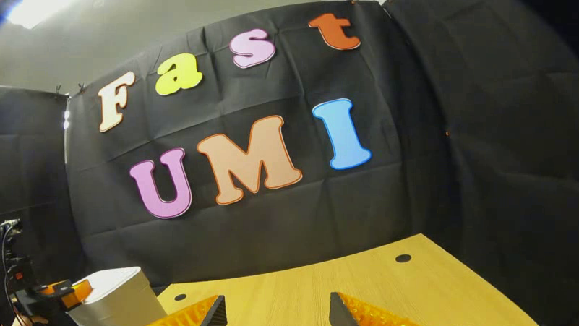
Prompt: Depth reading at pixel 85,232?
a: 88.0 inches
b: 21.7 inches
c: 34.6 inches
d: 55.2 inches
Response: c

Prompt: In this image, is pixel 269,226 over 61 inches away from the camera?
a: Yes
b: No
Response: b

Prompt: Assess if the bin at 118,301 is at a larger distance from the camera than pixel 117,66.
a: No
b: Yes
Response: a

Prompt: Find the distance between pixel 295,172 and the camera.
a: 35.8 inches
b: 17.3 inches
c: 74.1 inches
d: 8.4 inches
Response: a

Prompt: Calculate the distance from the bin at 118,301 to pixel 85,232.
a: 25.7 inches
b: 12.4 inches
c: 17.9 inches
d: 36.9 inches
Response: d

